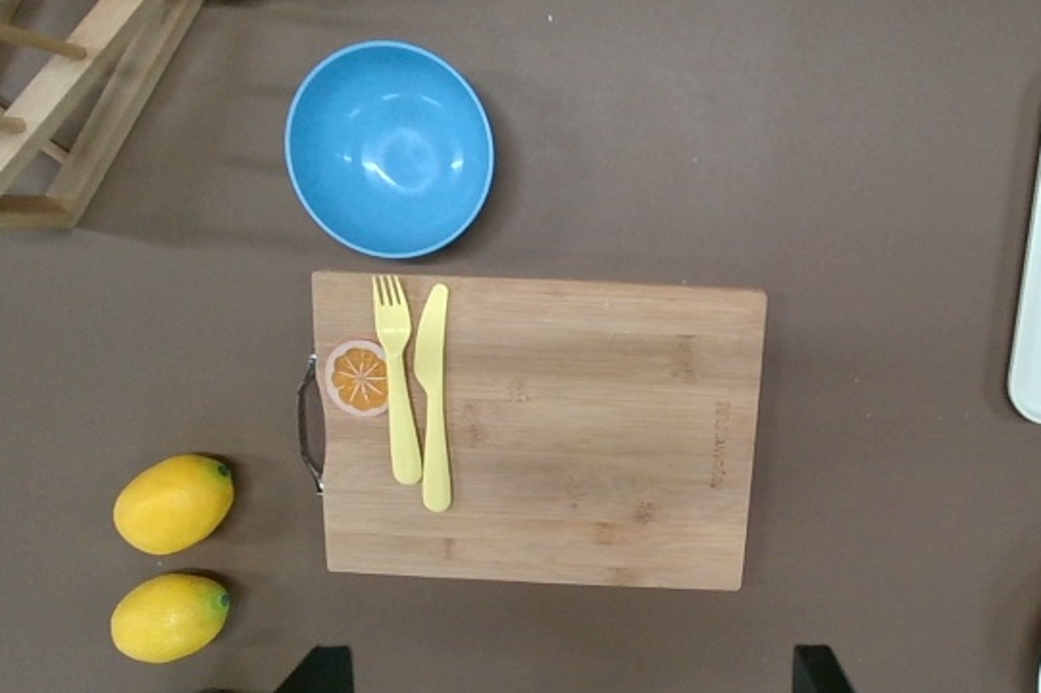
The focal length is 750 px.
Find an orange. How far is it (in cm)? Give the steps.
Position in the image: (356, 385)
Opposite edges: (356, 341), (356, 414)
Span in the image = 414 - 341 = 73 px
Real span ≈ 5.5 cm
Distance = focal length * real span / span in the image = 750 * 5.5 / 73 = 56.5 cm
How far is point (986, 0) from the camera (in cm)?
50.3
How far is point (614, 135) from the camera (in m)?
0.525
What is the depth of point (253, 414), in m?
0.572
